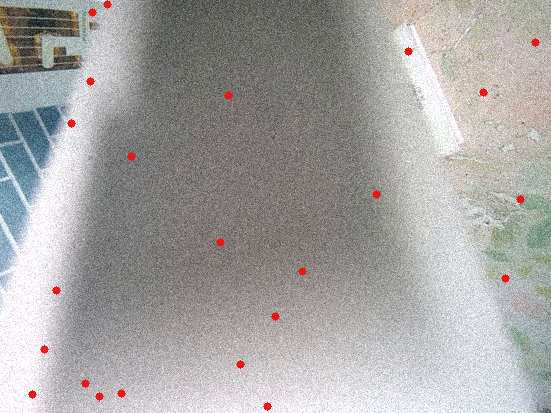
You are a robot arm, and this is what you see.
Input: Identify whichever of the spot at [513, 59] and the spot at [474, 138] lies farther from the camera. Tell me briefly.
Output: The farther one is the spot at [474, 138].
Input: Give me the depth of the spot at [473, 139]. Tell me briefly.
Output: I'd say 34.7 cm.
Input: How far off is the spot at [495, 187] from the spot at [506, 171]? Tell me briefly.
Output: I get 2.4 cm.
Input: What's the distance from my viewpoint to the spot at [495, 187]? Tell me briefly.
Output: That's 35.4 cm.
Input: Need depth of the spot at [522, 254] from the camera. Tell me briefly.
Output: Its depth is about 36.8 cm.
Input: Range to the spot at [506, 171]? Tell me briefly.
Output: The depth is 34.0 cm.
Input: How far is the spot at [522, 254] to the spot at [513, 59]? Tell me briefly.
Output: roughly 24.5 cm
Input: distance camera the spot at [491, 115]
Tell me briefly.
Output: 32.6 cm or so.
